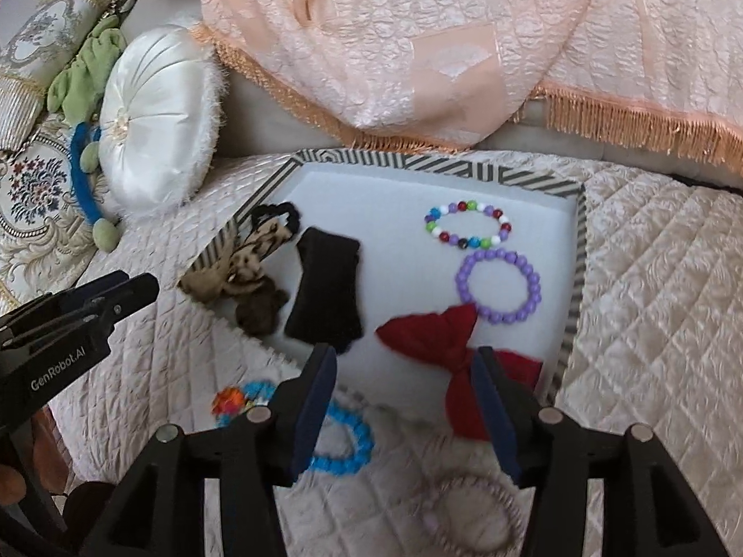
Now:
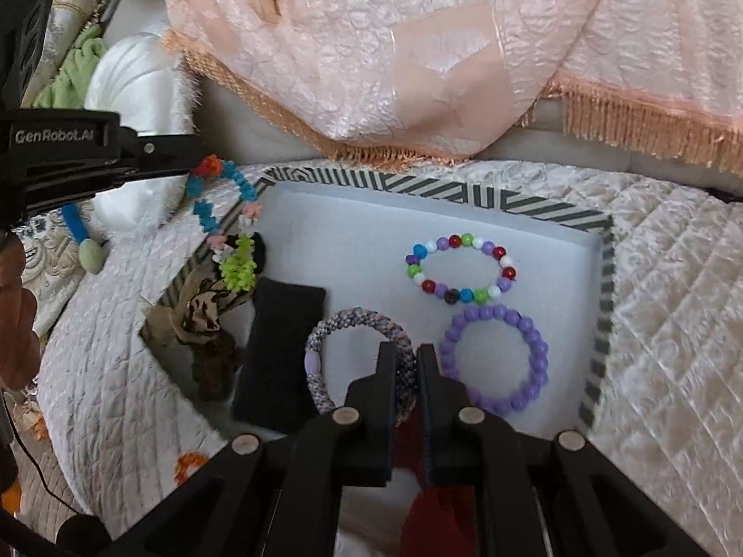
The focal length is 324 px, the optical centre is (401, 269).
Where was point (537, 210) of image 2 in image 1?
[527, 182]
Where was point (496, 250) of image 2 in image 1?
[495, 212]
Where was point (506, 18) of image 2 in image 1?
[504, 36]
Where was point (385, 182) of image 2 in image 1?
[405, 161]
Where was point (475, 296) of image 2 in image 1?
[481, 243]
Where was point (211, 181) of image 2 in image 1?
[230, 167]
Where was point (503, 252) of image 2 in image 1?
[501, 213]
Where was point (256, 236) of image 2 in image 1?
[288, 205]
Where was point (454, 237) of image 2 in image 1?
[461, 203]
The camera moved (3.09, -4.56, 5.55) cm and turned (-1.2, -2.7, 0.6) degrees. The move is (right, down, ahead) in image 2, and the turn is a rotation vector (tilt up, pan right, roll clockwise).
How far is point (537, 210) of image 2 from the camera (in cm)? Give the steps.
In image 1: (527, 182)
Lens distortion: too large to triangulate
Depth by eye: about 20.9 cm
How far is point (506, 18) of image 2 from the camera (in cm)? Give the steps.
In image 1: (504, 36)
Lens distortion: too large to triangulate
Depth by eye: about 18.0 cm
